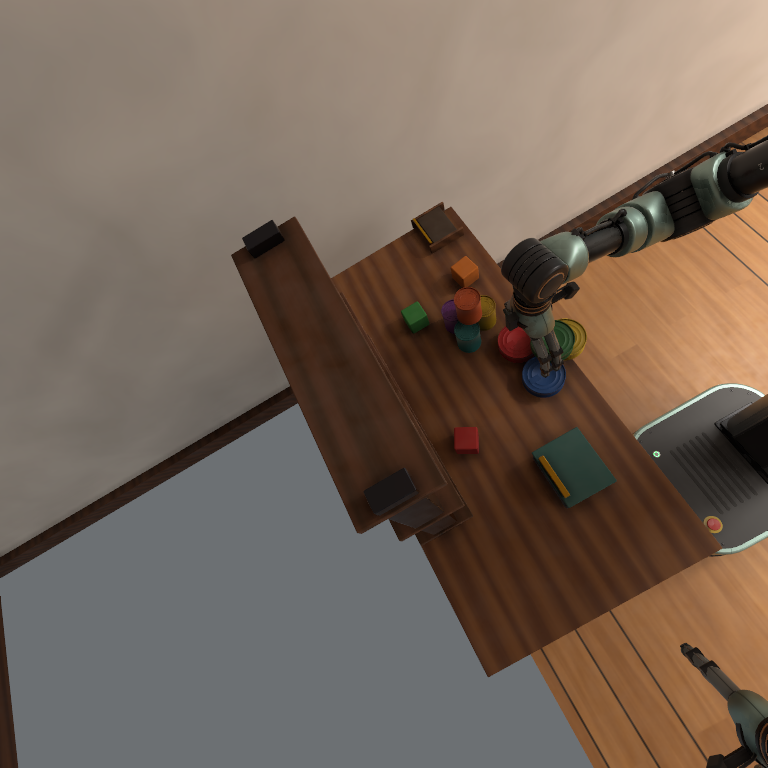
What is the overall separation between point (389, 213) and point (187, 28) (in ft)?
2.376

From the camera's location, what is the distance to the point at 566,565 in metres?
0.922

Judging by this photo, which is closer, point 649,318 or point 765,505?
point 765,505

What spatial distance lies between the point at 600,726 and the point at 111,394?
187.9 cm

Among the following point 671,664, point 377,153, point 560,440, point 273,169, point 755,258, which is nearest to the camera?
point 560,440

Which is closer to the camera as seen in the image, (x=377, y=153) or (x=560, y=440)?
(x=560, y=440)

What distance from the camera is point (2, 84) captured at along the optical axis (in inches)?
31.44

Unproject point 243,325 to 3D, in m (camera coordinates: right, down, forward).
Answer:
(-0.471, -0.196, 1.576)

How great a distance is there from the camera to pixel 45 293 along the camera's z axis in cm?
115.0

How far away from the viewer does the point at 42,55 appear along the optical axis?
0.792 metres

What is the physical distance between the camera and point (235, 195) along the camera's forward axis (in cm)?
116.9

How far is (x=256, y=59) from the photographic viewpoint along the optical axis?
94.4 centimetres

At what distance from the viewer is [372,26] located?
3.258 ft

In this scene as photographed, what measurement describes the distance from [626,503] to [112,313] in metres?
1.349

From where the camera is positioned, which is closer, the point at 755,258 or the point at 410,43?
the point at 410,43

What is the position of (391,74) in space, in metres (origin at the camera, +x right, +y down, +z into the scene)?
(0.018, -0.723, 1.098)

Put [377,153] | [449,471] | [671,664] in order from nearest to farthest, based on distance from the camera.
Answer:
[449,471] < [377,153] < [671,664]

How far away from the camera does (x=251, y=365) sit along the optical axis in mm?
1781

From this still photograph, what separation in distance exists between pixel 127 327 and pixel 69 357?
184 millimetres

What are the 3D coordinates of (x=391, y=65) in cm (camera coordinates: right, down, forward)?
(1.7, -73.2, 108.1)

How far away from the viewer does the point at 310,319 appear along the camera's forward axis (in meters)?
0.667

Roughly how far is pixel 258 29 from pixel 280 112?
166 mm

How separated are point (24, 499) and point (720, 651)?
248.1 cm
